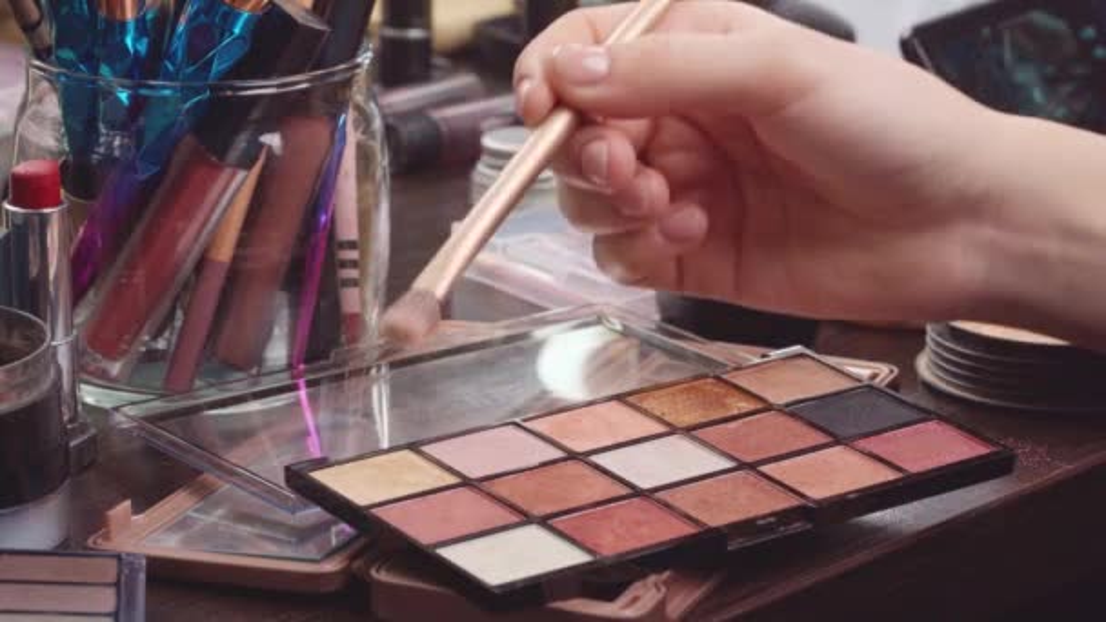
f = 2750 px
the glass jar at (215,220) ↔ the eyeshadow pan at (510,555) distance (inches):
4.6
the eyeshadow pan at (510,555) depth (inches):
21.9
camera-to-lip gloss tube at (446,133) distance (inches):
33.5
